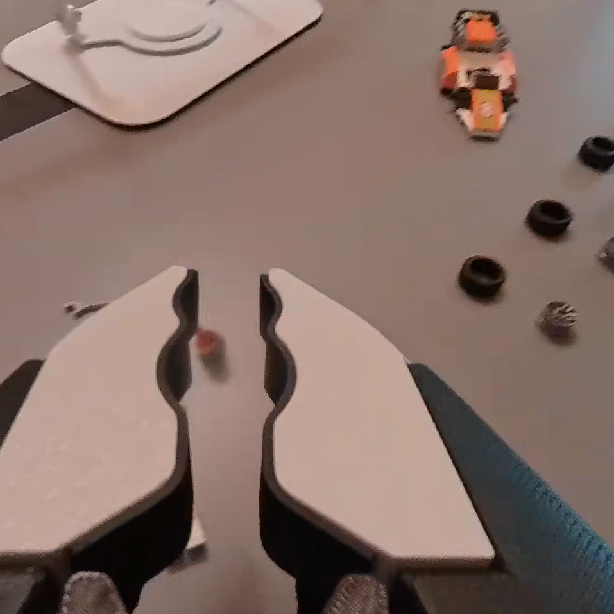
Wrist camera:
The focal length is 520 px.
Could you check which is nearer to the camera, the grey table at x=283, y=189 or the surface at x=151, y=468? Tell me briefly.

The surface at x=151, y=468, I think.

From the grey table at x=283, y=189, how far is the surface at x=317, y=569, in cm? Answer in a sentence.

That's roughly 25.9 centimetres.

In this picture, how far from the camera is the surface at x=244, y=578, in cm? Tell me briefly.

Around 18.3 centimetres.

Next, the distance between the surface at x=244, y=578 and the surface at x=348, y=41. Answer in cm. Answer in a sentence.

I'd say 38.7 centimetres.

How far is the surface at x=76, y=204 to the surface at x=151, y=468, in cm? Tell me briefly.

About 25.7 centimetres.

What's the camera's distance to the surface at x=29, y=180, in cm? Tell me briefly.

Looks like 29.4 centimetres.

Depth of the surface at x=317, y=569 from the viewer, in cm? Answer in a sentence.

The camera is 7.1 centimetres from the surface at x=317, y=569.

